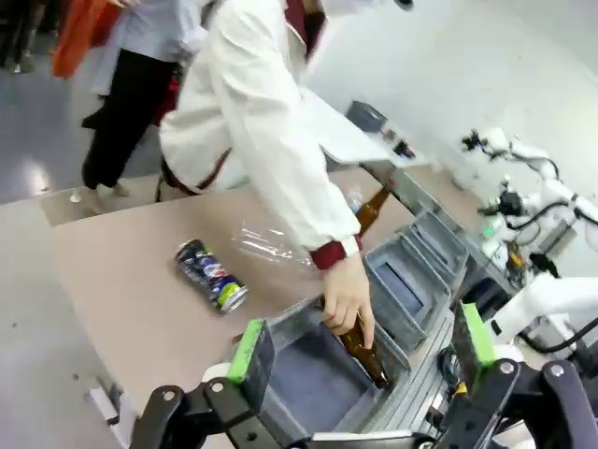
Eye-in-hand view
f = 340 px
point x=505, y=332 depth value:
36.7in.
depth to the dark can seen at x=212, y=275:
21.1in.
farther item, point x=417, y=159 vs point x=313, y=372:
Point x=417, y=159.
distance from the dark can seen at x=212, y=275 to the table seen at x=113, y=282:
6.4in.
